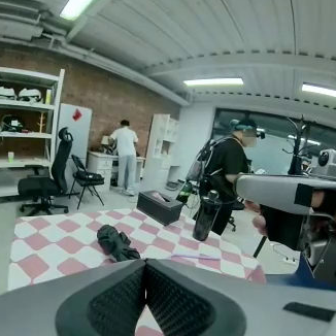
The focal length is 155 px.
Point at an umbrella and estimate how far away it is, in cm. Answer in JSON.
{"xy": [117, 243], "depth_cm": 48.5}
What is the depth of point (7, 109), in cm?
193.9
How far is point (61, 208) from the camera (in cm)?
216.9
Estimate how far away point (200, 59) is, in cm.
242.3
